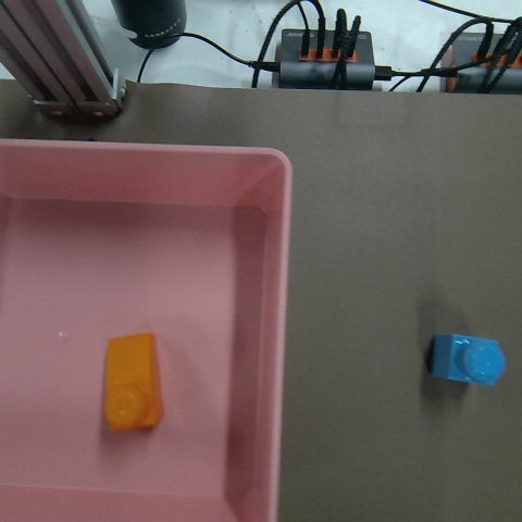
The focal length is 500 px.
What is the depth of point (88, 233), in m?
0.40
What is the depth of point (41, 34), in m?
0.31
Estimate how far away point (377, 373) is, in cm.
38.3
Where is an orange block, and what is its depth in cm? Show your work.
Location: (133, 407)
Endpoints: (105, 385), (157, 378)
Size in the image = √((157 − 105)² + (385 − 378)²) = 52 px
Physical size ≈ 3.6 cm
Distance from the camera = focal length × physical size ÷ size in the image = 500 × 3.6 ÷ 52 = 34.6 cm
